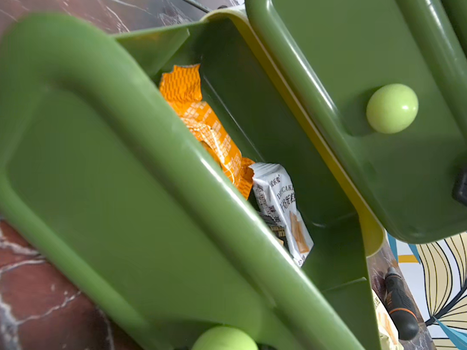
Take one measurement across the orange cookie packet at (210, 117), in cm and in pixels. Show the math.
True span ≈ 7.5 cm
Endpoints: (172, 69), (252, 171)
Apparent span = √((252 − 172)² + (171 − 69)²) = 130 px
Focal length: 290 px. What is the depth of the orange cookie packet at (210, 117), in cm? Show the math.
Depth = focal length × true span ÷ apparent span = 290 × 7.5 ÷ 130 = 16.7 cm
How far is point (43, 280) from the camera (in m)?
0.102
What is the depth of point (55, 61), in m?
0.058
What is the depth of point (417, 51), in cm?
14.8
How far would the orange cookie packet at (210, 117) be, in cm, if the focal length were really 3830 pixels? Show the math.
Depth = focal length × true span ÷ apparent span = 3830 × 7.5 ÷ 130 = 221.0 cm
